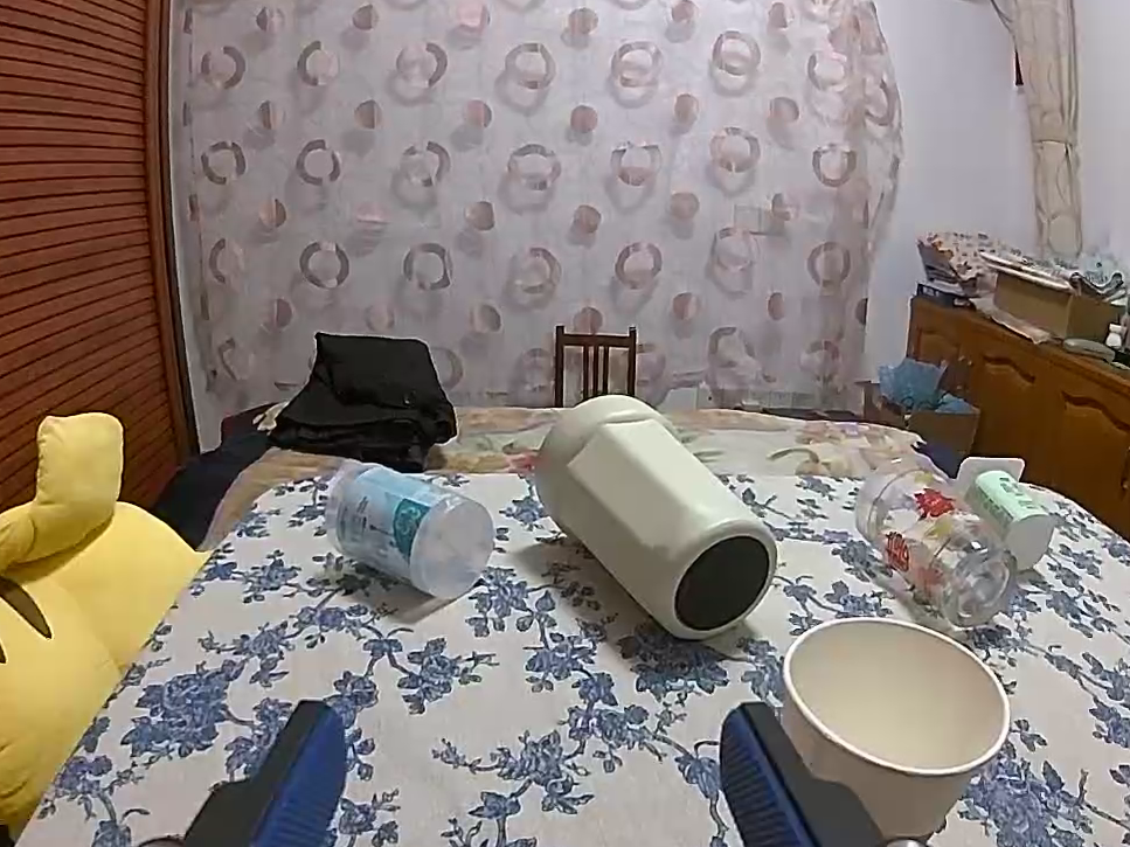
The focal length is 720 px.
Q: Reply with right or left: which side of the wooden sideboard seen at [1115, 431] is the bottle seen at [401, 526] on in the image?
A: Left
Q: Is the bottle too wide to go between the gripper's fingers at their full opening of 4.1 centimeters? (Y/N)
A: Y
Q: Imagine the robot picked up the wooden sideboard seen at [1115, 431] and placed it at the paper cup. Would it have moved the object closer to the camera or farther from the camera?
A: Closer
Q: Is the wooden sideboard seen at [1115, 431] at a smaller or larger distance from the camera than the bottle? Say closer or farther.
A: Farther
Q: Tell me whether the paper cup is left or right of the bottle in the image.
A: Right
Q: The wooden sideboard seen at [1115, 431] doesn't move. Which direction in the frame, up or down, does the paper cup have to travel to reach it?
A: Up
